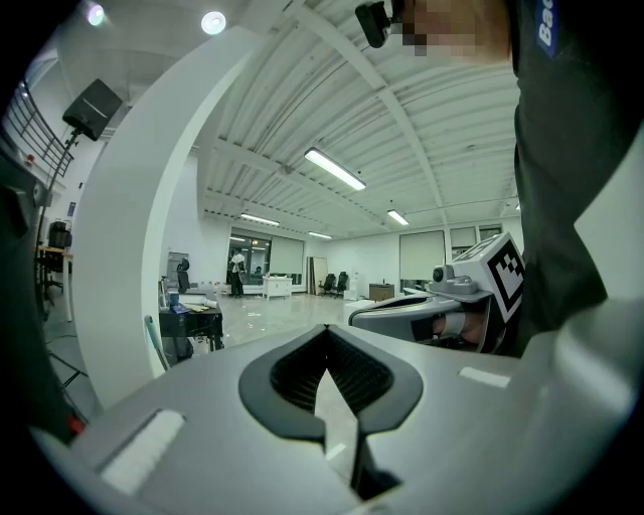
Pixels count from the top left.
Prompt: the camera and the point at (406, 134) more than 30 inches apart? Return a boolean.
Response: true

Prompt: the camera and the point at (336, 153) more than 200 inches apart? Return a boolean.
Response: false

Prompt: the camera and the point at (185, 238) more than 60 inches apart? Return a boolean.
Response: true

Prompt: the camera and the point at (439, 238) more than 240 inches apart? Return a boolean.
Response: false

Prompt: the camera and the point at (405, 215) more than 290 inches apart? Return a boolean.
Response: false

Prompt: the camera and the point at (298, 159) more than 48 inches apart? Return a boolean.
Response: true

